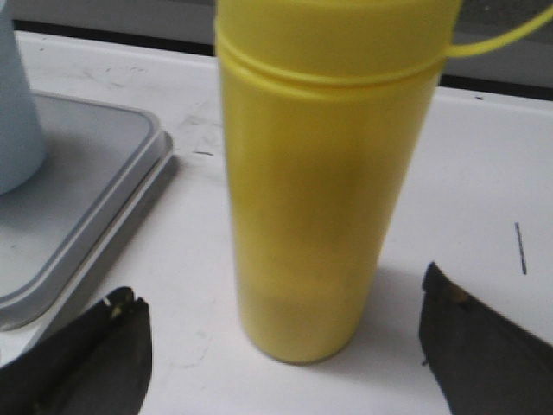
**Question:** From the hand camera, give the bottle located at <321, 174>'s vertical offset from the gripper centerline.
A: down: 0.035 meters B: up: 0.035 meters
**Answer:** B

**Question:** teleop check: sideways distance from claw to the bottle located at <321, 174>?
**Answer:** right: 0.010 meters

**Question:** I need the approach-axis distance from the fingertips to the bottle located at <321, 174>.
**Answer:** 0.015 meters

